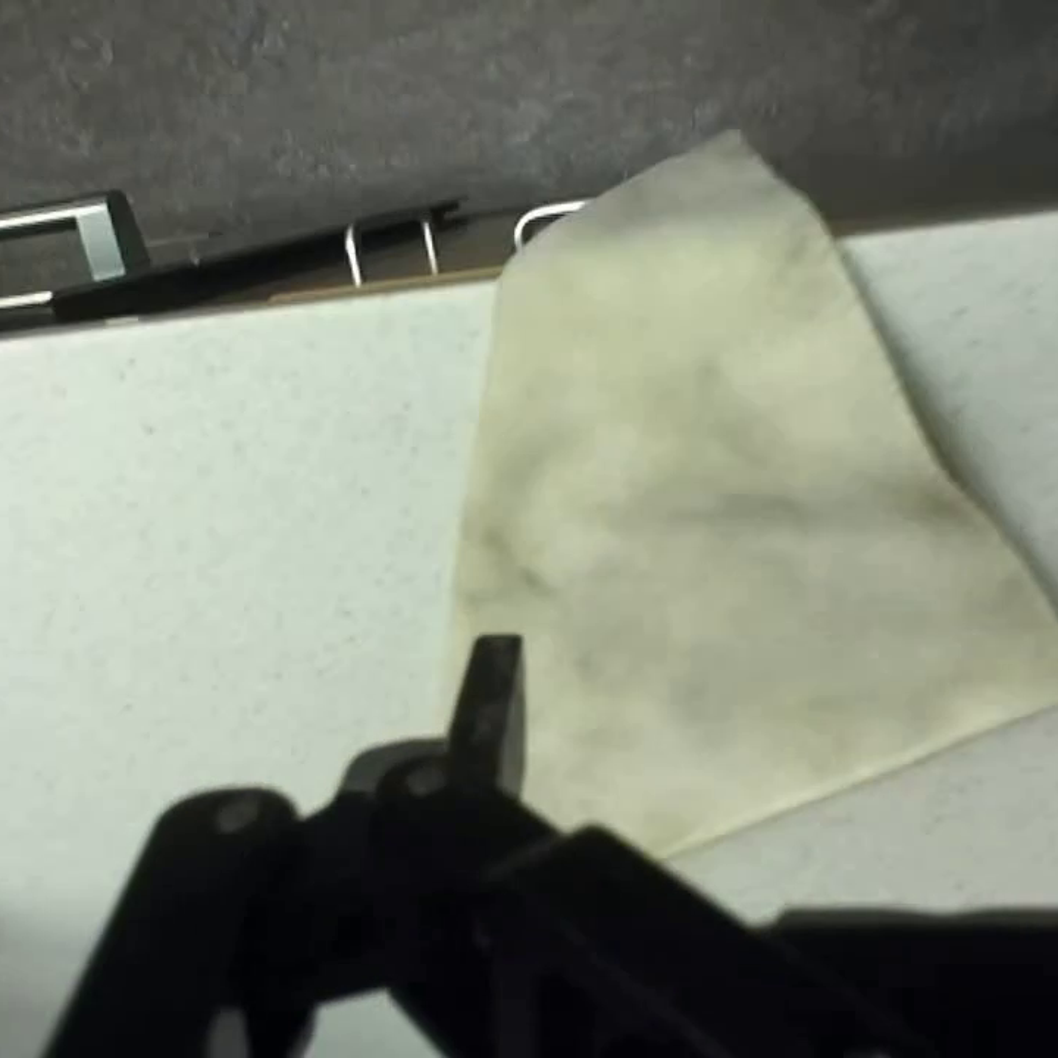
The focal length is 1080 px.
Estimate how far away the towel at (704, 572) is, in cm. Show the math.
Actual span ≈ 20.4 cm
Endpoints: (514, 257), (836, 791)
Span in pixels = √((836 - 514)² + (791 - 257)²) = 624 px
Depth = focal length × actual span / span in pixels = 1080 × 20.4 / 624 = 35.3 cm
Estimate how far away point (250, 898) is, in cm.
9.6
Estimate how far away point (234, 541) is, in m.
0.40
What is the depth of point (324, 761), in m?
0.43
